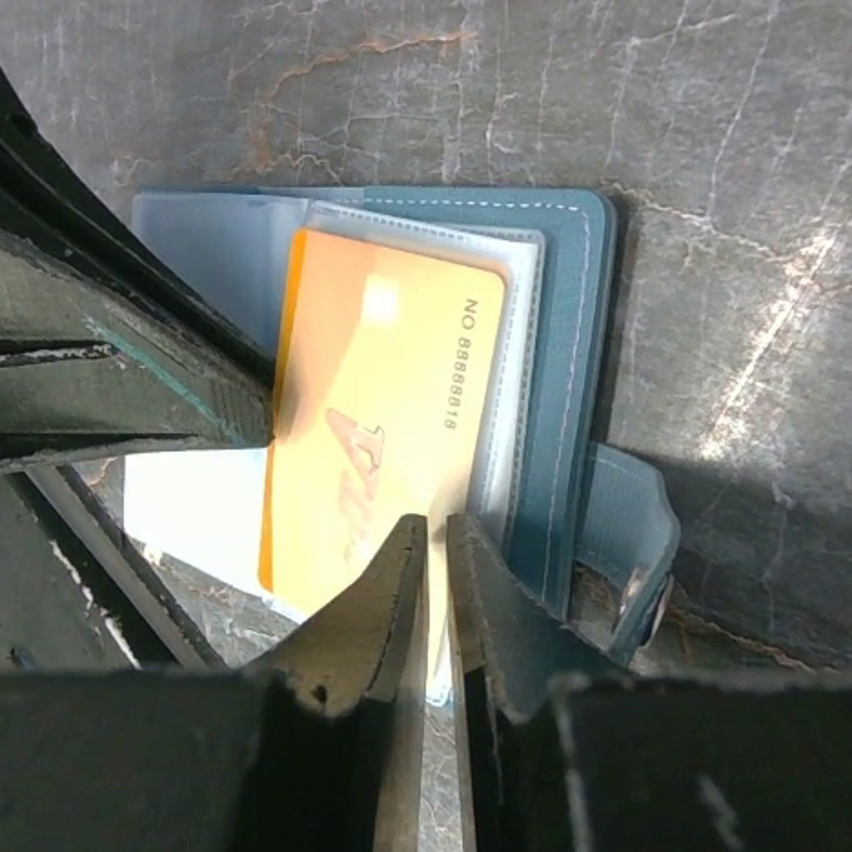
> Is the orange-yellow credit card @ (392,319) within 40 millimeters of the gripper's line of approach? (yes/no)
Yes.
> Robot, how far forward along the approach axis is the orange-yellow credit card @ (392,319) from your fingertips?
3.4 centimeters.
